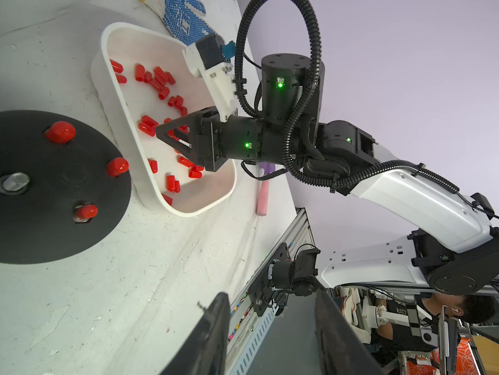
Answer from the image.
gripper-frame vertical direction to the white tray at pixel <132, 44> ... up
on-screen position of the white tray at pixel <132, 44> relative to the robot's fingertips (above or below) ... above
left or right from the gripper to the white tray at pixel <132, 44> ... left
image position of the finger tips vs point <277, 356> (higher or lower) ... higher
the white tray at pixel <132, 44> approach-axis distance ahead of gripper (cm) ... 28.6
